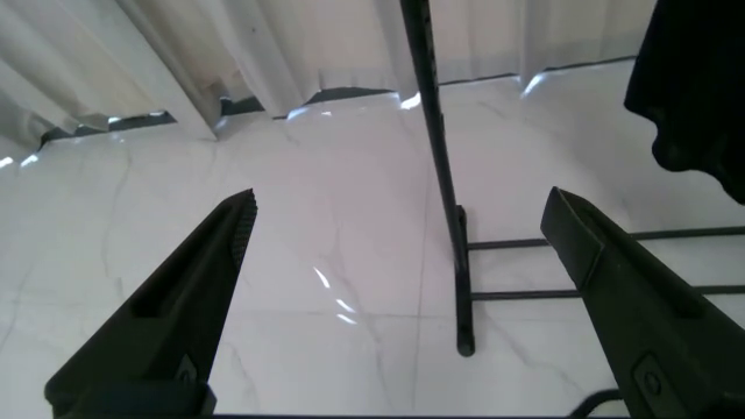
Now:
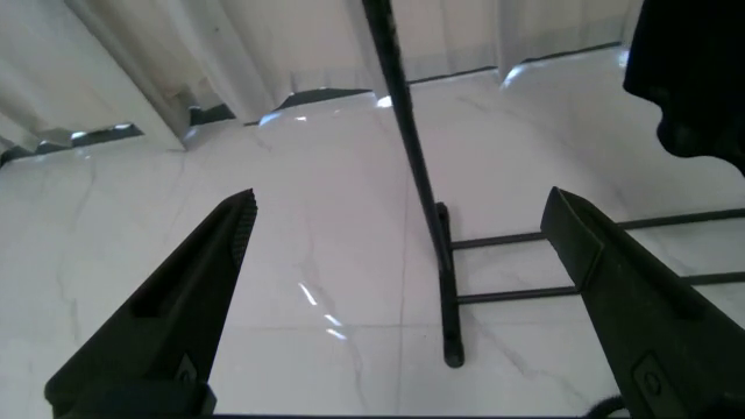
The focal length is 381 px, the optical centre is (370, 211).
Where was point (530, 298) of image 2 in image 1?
[537, 298]
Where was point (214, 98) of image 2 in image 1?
[245, 90]
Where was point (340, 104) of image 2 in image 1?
[365, 102]
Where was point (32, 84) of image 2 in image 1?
[75, 72]
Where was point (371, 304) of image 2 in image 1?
[392, 296]
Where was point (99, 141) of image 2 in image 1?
[134, 126]
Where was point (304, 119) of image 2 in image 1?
[329, 114]
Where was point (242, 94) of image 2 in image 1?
[273, 90]
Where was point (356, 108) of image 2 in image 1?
[380, 107]
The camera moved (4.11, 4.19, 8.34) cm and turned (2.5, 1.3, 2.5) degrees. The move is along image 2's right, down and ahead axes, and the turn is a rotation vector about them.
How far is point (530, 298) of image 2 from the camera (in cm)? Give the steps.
In image 1: (537, 298)
Lens distortion: small
Without the rotation = (537, 298) rotated by (-2.5, -1.3, -2.5) degrees = (532, 308)
Shift in y = 308 - 298 = 10 px
Pixels from centre = 308 - 211 = 97 px
Depth = (focal length · move down - pixels from centre · move ahead) / shift = (381 · 4.19 - 97 · 8.34) / 10 = (1596.39 - 808.98) / 10 = 787.41 / 10 = 78.7 cm
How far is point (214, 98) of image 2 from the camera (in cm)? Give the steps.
In image 1: (245, 90)
Lens distortion: small
Without the rotation = (245, 90) rotated by (-2.5, -1.3, -2.5) degrees = (232, 113)
Shift in x = 232 - 214 = 18 px
Pixels from centre = 232 - 370 = -138 px
Depth = (focal length · move right - pixels from centre · move ahead) / shift = (381 · 4.11 - (-138) · 8.34) / 18 = (1565.91 - (-1150.92)) / 18 = 2716.83 / 18 = 150.9 cm
